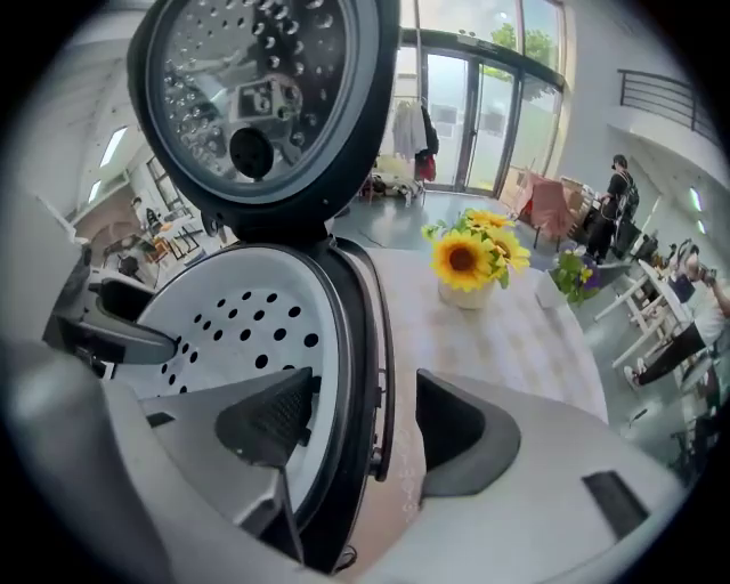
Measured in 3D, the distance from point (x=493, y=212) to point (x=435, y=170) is 1.11 metres.
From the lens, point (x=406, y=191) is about 2.31 metres away.
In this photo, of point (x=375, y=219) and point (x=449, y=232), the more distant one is point (x=375, y=219).
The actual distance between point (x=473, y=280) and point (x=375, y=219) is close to 2.07 metres.
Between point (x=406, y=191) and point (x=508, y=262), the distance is 2.56 metres.
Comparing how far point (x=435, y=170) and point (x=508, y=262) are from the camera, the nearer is point (x=508, y=262).
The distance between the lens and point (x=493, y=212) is 2.19 metres.
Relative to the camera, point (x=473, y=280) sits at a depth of 0.23 metres.
